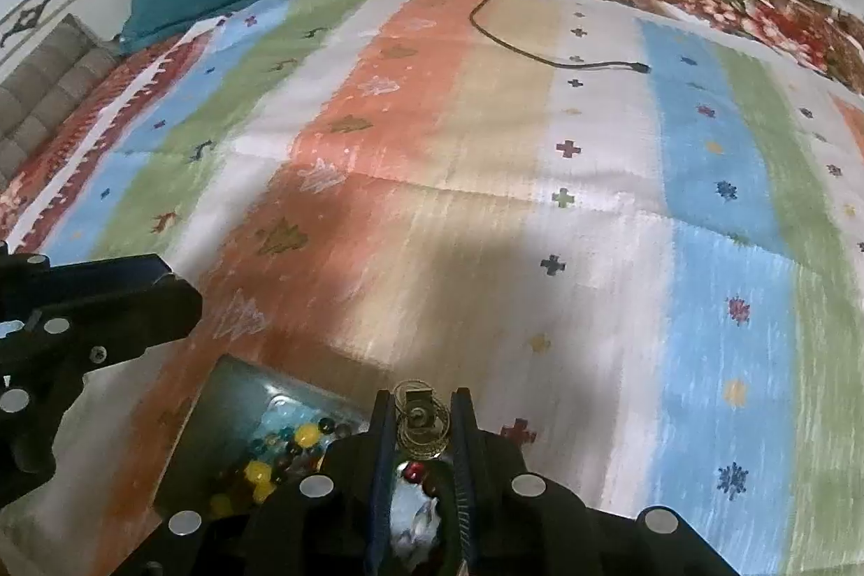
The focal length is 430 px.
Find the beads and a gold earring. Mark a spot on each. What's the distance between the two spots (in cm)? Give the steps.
Beads: pixel (269, 461), depth: about 21.7 cm
Gold earring: pixel (419, 424), depth: about 11.9 cm
Offset in the image plane: about 10.2 cm
Depth offset = 21.7 - 11.9 = 9.8 cm
Straight-line distance = sqrt(offset in the image plane^2 + depth offset^2) = sqrt(10.2^2 + 9.8^2) = 14.1 cm
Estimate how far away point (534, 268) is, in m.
0.275
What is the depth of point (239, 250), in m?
0.297
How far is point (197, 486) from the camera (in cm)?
18.3
